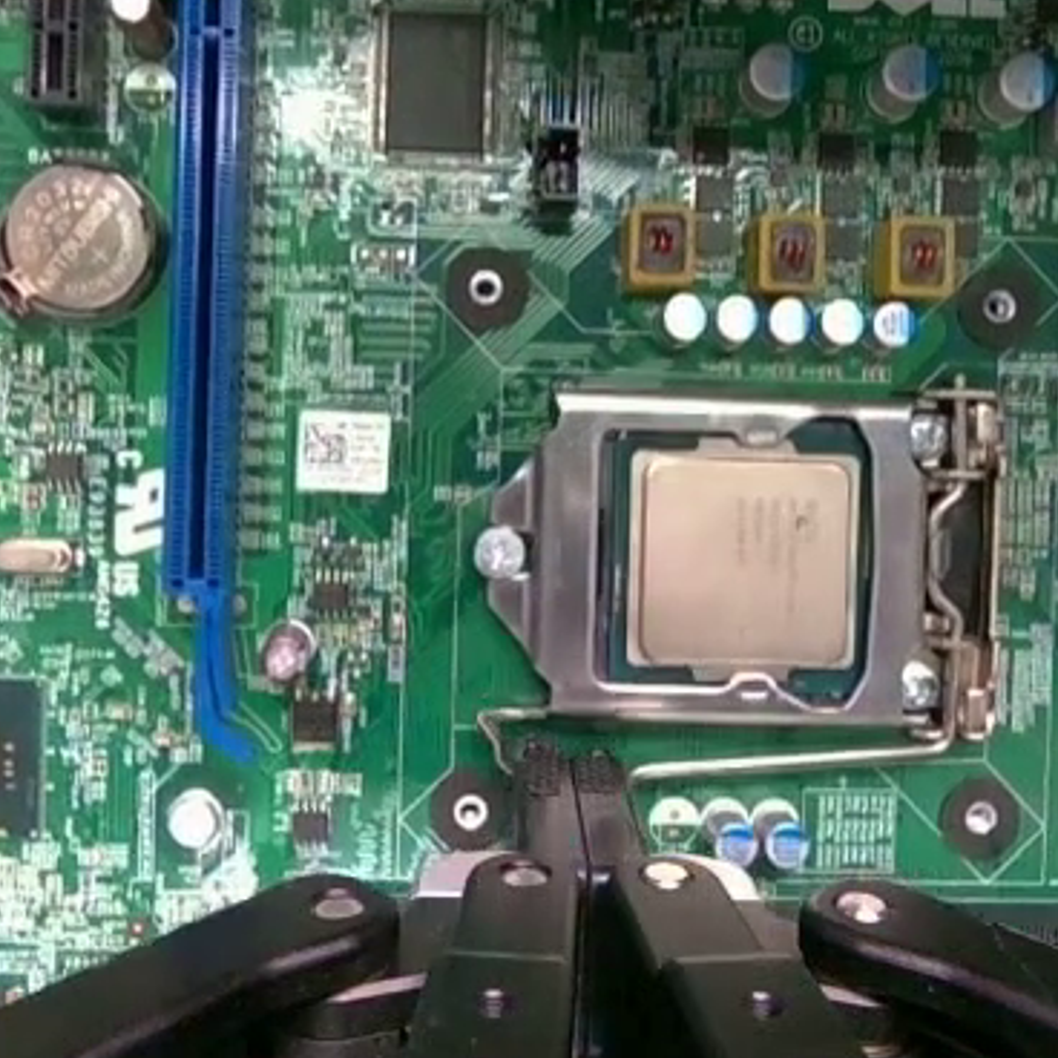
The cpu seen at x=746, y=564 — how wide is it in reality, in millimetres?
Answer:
32mm
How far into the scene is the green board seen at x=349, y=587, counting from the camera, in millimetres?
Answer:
163mm
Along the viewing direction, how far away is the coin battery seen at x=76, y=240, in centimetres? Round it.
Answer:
16cm
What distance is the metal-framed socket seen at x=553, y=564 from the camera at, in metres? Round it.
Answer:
0.16m
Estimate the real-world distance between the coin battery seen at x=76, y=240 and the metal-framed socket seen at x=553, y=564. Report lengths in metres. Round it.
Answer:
0.08m
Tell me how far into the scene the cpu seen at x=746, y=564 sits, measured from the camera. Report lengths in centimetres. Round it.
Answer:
16cm
